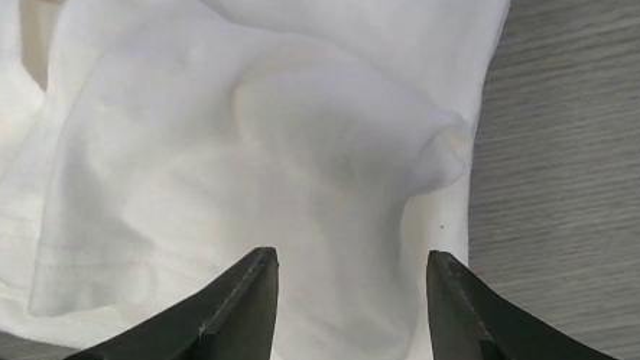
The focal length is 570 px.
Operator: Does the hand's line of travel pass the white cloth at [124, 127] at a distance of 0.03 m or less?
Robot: No
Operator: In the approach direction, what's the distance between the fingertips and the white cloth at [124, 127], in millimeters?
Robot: Approx. 32 mm
